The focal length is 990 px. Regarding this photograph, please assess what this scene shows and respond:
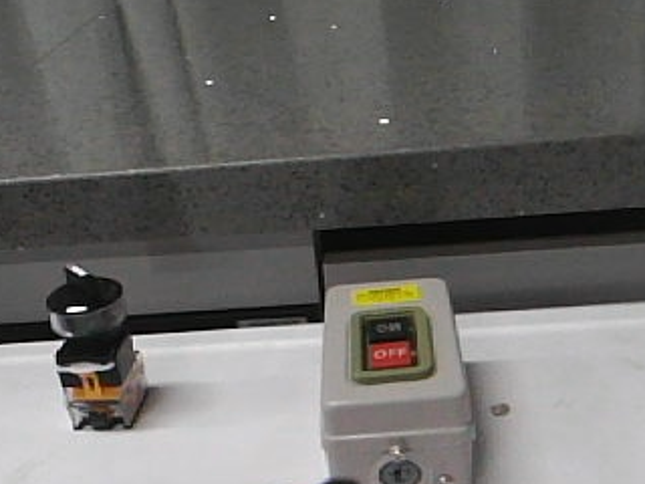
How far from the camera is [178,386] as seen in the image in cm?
48.9

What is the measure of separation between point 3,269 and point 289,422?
0.625 ft

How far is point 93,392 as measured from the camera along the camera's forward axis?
45.0 cm

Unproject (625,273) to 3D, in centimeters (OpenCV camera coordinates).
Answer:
(15.7, 1.6, 51.9)

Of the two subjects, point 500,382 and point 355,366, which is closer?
point 355,366

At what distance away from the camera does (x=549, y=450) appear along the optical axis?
1.354 feet

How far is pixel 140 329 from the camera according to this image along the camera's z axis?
0.549 m

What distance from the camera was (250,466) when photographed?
0.424m

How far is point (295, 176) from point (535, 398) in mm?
157

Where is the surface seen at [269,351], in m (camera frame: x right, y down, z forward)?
(-0.028, 0.057, 0.512)

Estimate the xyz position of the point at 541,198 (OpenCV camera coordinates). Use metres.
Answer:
(0.107, -0.021, 0.488)

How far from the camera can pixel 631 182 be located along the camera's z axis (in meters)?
0.482

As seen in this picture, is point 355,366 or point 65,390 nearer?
point 355,366

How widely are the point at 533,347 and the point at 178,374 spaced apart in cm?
17.8

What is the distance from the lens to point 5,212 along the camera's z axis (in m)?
0.508

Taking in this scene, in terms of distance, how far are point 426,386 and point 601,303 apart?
185 mm

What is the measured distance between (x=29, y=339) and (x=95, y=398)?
0.124 m

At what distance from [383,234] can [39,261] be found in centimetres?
18.5

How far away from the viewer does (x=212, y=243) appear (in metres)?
0.523

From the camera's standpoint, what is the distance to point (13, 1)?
40.16 inches
